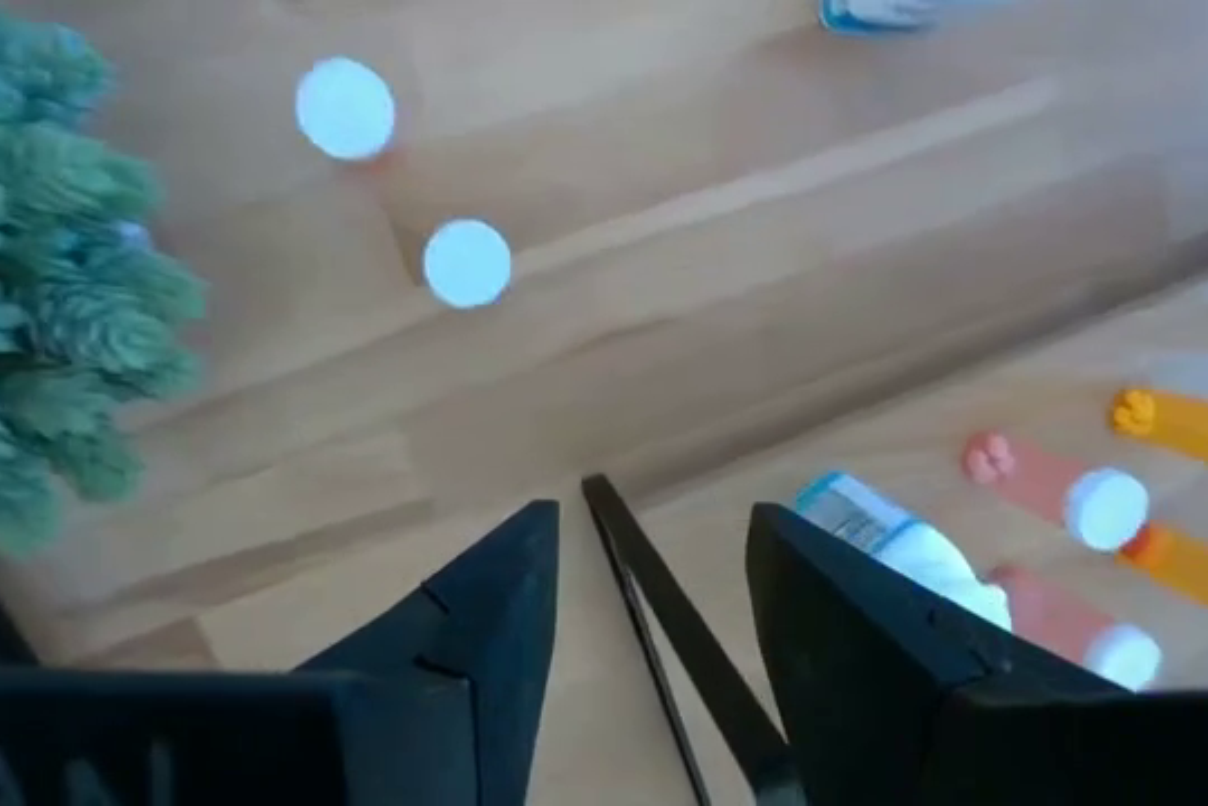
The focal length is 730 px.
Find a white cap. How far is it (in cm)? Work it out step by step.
Pixel: (1106, 504)
Edges: (1080, 541), (1130, 475)
Apparent span = sqrt((1130 - 1080)^2 + (541 - 475)^2) = 83 px
Actual span: about 2.8 cm
Distance = focal length * actual span / apparent span = 730 * 2.8 / 83 = 24.6 cm
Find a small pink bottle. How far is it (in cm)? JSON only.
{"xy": [1061, 623], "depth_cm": 29.1}
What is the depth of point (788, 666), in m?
0.086
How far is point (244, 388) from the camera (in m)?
0.275
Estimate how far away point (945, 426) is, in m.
0.291
